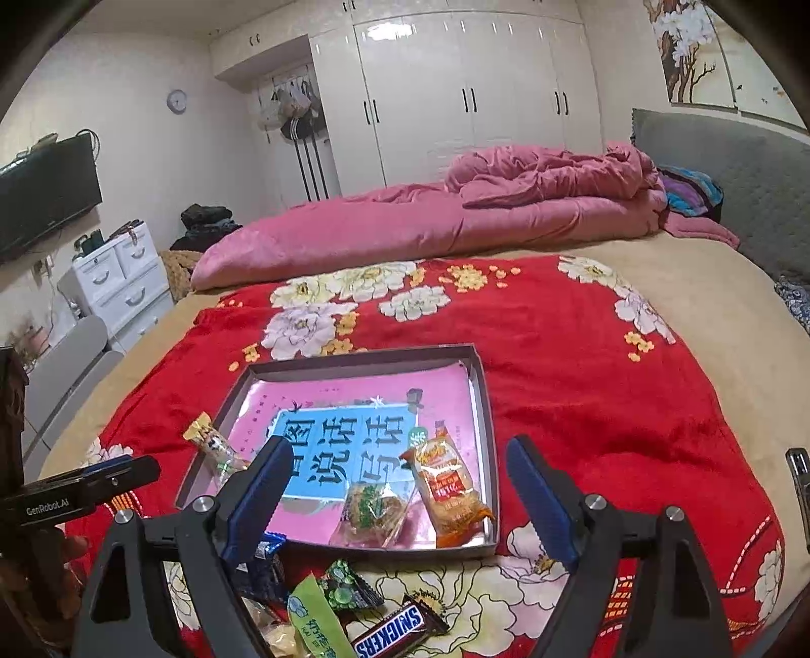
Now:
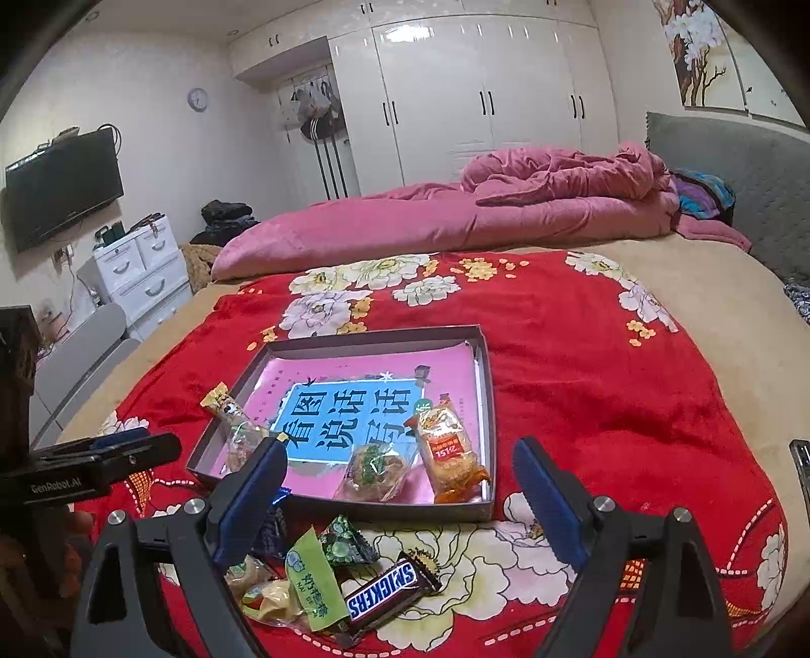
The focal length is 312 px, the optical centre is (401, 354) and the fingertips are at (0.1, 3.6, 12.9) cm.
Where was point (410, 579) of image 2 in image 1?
[417, 622]
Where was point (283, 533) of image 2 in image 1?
[282, 580]
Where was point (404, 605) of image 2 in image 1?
[412, 646]
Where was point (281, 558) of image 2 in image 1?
[283, 602]
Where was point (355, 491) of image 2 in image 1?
[352, 534]
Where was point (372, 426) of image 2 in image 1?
[366, 458]
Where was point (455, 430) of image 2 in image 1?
[455, 467]
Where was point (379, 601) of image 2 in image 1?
[388, 645]
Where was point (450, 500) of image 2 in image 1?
[452, 541]
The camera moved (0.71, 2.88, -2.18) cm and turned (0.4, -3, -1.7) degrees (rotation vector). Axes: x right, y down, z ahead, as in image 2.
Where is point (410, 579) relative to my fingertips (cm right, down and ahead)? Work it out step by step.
Same point in image 1: (417, 622)
Lens distortion: too large to triangulate
Estimated depth: about 17.0 cm
Right of the camera: about 0.6 cm
Down from the camera: about 15.2 cm
From the fingertips = (right, down, depth) - fingertips = (0.6, 15.2, 17.0) - (0.1, 3.6, 12.9) = (0.5, 11.6, 4.1) cm
Is that point where the fingertips would close? no
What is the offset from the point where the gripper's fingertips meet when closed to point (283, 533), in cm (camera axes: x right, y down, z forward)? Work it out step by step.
Same point in image 1: (282, 580)
Lens distortion: too large to triangulate
Estimated depth: about 20.6 cm
Right of the camera: about -9.4 cm
Down from the camera: about 14.3 cm
From the fingertips = (right, down, depth) - fingertips = (-9.4, 14.3, 20.6) - (0.1, 3.6, 12.9) = (-9.5, 10.7, 7.7) cm
Is that point where the fingertips would close? no
